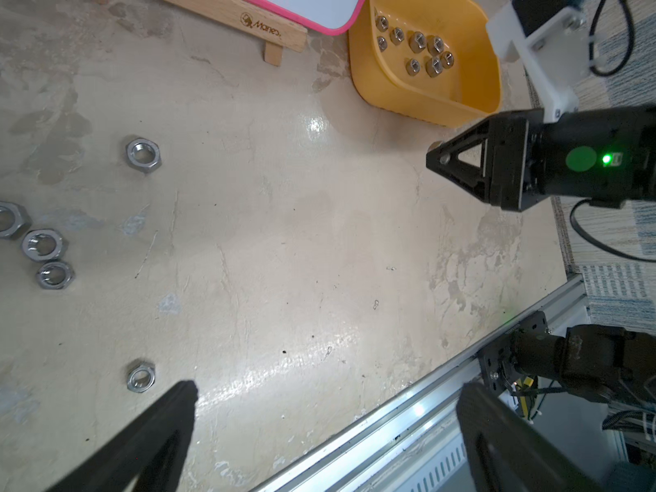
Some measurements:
Input: Range to the small green light at (607, 159) (centimeters)?
Output: 17.1 cm
Input: Looking at this photo, would you say the point at (43, 253) is nearer to the camera than the point at (575, 470)? Write 1 for yes and 0 for no.
Output: 0
Input: Which one is less deep in the scene, the point at (87, 375) or the point at (393, 181)?
Output: the point at (87, 375)
Input: Checking: how far is the point at (252, 323) from my camera right now (centimeters)?
Output: 27.0 cm
Input: Tell me the distance between the camera and the point at (121, 105). (Unit: centimeters)
Output: 23.3 cm
